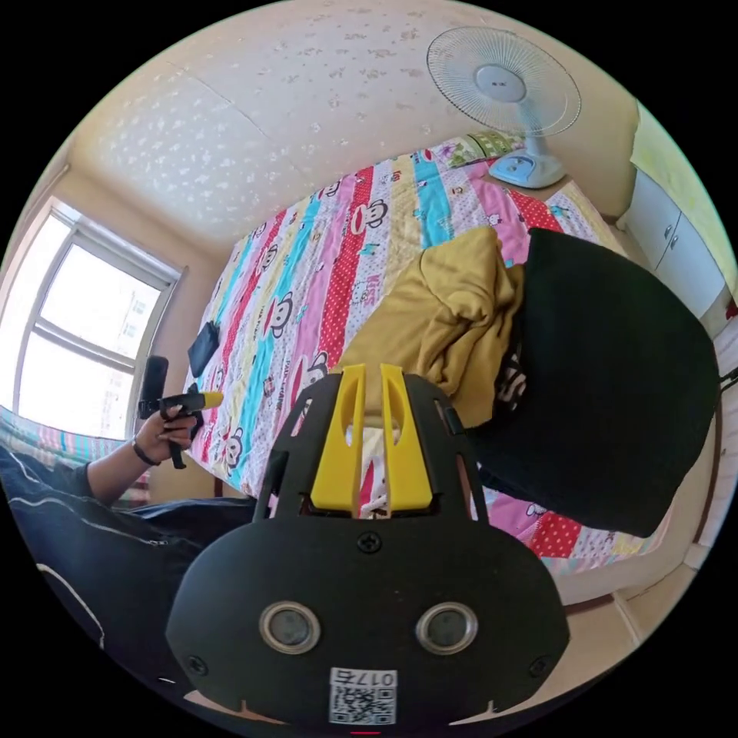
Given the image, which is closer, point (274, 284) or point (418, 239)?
point (418, 239)

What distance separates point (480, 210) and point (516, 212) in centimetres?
11.1

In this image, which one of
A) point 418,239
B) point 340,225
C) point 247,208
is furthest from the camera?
point 247,208

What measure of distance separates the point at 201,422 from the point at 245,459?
498 mm

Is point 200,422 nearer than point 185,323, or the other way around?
point 200,422

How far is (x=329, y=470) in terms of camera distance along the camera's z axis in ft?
0.222

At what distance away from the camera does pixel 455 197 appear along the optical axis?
0.524 meters

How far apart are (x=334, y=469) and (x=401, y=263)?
0.590 metres

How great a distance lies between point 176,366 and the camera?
1310 mm

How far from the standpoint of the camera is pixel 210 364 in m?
0.962

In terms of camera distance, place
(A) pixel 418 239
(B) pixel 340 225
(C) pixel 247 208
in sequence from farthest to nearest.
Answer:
1. (C) pixel 247 208
2. (B) pixel 340 225
3. (A) pixel 418 239

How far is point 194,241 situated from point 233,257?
21.28 inches

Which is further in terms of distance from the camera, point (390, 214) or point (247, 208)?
point (247, 208)

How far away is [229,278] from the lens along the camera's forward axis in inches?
47.48

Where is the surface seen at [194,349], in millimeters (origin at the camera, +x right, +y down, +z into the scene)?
(-1051, -153, 1046)

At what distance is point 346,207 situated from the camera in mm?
782

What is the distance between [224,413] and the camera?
0.759 metres

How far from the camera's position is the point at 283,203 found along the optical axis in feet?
3.551

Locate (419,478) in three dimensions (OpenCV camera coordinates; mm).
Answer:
(17, 34, 65)

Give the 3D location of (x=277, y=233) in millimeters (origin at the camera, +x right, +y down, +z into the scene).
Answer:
(-525, -823, 1028)

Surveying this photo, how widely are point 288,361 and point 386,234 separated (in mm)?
517

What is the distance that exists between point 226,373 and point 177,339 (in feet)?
3.542

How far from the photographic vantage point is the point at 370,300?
54.9 centimetres
